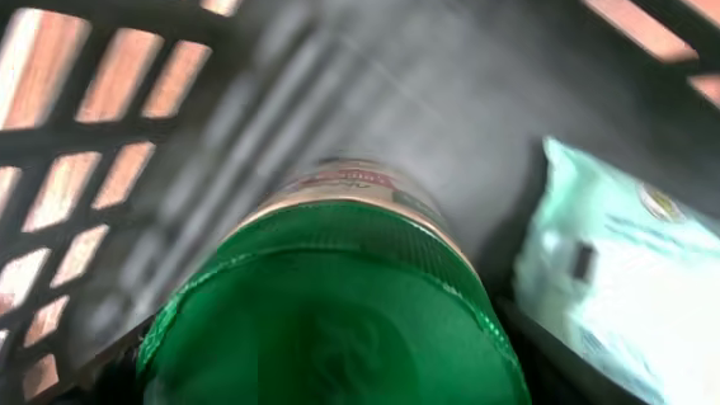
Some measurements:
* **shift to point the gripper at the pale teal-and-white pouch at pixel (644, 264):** Right: 0.081m, up: 0.005m
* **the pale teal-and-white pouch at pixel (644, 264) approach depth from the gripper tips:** 0.015m
